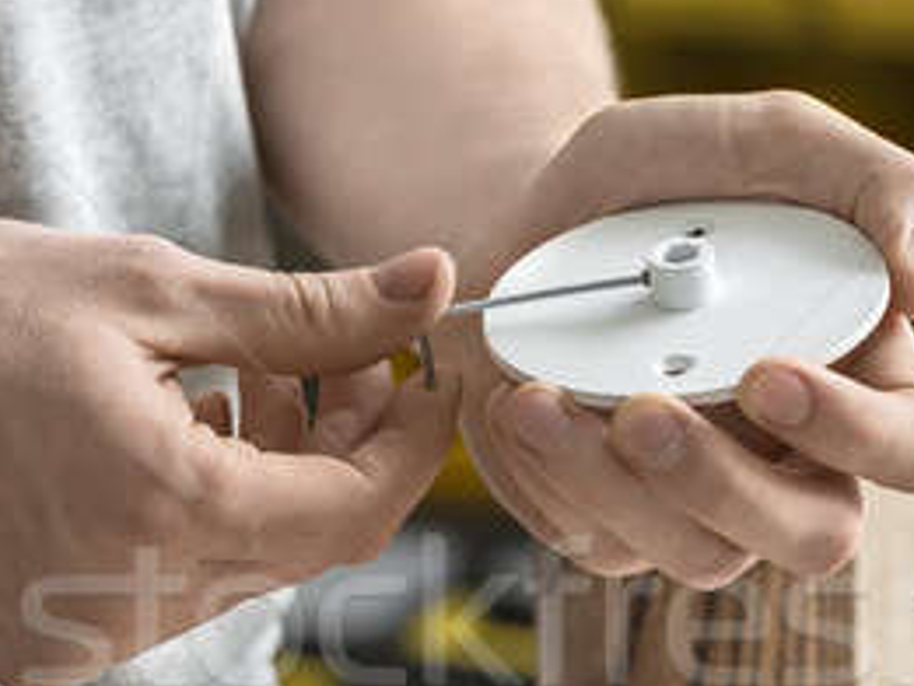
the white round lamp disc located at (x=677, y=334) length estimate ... 8.0 centimetres.
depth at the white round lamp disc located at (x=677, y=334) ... 84.3 centimetres.
